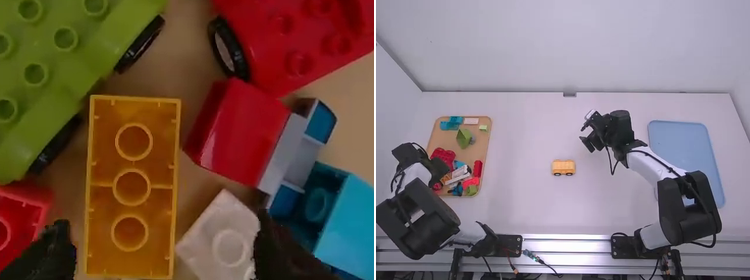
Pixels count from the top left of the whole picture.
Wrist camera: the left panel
Measured from the fingertips in the gripper frame, the red block at pixel (x=240, y=131) lies 3 cm to the right, 0 cm up and 5 cm forward.
The sideways and vertical offset from the gripper's axis to the white brick at pixel (x=225, y=247) is 2 cm to the right and 4 cm down.
The straight-line distance between the gripper tips and the yellow brick at pixel (x=133, y=186) is 5 cm.
Ignoring sideways offset, the white brick at pixel (x=225, y=247) is ahead of the fingertips along the gripper's pointing direction by 4 cm.
